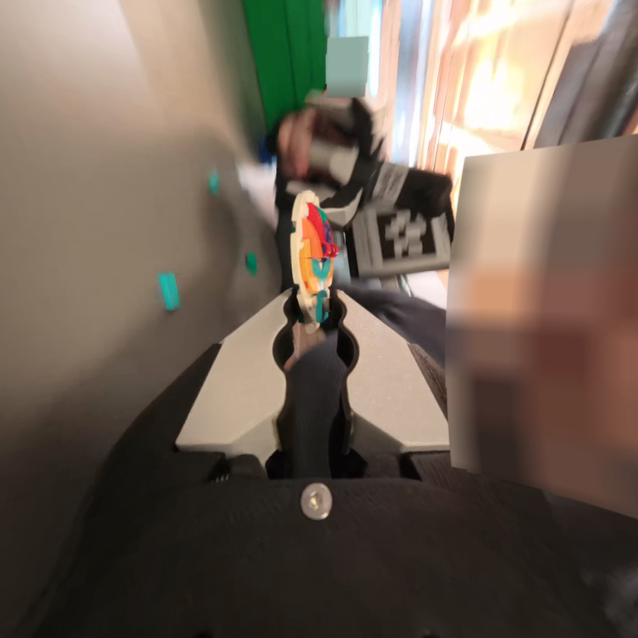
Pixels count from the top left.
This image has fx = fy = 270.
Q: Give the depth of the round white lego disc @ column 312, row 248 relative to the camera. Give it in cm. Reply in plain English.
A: From where the picture was taken, the round white lego disc @ column 312, row 248 is about 12.1 cm away.
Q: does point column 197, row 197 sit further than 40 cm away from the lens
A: Nope
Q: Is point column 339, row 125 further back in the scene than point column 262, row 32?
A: Nope
